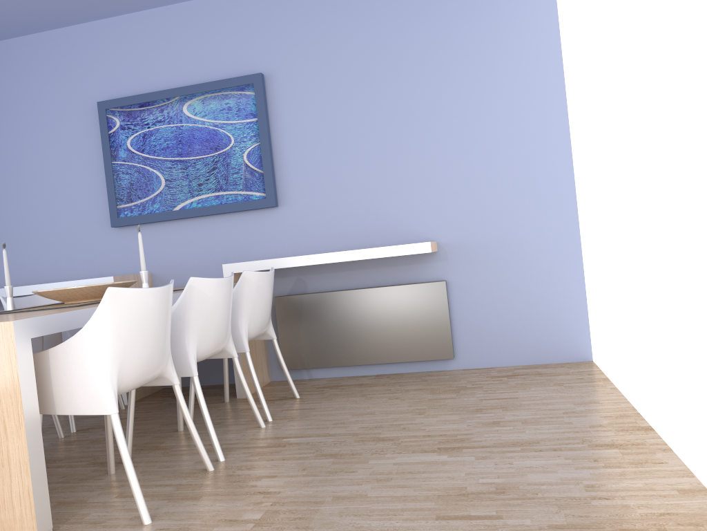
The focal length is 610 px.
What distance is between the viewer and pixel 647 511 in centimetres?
174

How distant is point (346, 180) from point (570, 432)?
2.23 metres

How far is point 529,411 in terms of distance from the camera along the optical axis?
2.85 m

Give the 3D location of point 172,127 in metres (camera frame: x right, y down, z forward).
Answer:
(-1.26, -0.96, 4.27)

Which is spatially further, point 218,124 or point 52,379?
point 218,124

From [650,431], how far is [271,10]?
3.42 meters

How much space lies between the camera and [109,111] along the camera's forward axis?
172 inches

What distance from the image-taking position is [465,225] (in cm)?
394

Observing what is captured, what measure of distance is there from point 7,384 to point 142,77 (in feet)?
9.82

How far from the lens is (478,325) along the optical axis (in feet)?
13.0

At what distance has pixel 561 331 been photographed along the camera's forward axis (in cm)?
384

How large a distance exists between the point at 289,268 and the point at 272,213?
0.39m

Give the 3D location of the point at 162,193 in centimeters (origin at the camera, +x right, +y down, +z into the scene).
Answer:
(-134, -50, 430)

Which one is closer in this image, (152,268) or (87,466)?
(87,466)

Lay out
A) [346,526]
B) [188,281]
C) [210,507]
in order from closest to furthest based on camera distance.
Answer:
[346,526] → [210,507] → [188,281]

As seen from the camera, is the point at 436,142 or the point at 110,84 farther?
the point at 110,84

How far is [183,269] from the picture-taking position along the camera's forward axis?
14.3ft

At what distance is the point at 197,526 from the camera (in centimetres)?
196

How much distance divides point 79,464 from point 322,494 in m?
1.32

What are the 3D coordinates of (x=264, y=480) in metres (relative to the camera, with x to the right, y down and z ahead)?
(-0.34, 0.81, 2.32)

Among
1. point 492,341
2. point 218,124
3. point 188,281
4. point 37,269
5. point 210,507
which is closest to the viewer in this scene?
point 210,507

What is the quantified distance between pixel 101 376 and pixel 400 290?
2.23m

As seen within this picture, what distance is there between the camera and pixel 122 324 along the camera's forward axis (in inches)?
83.1
